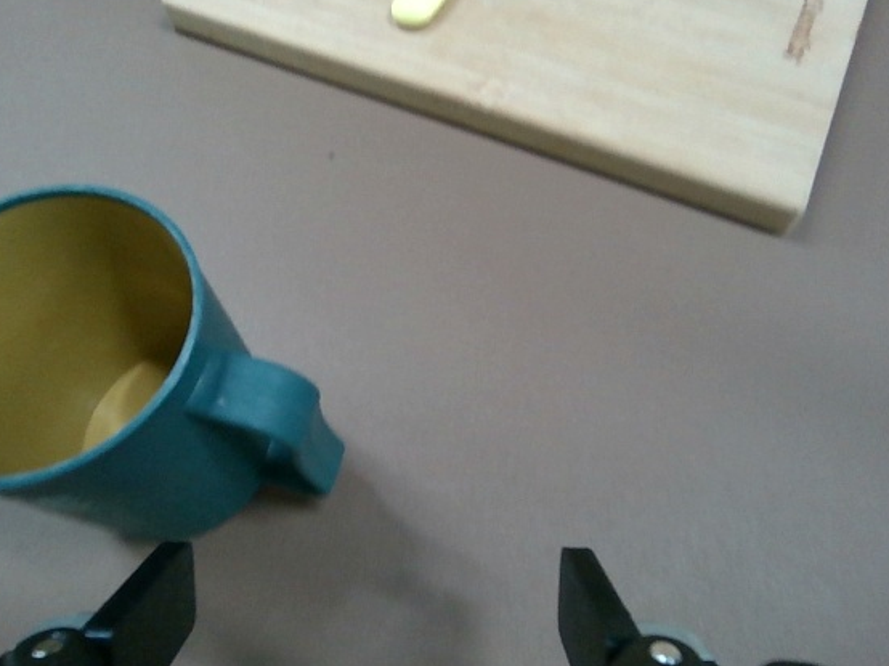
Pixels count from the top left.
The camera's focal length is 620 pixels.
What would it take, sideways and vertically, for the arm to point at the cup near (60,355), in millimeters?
left by 109, up by 55
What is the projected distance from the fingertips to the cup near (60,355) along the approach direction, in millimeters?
47
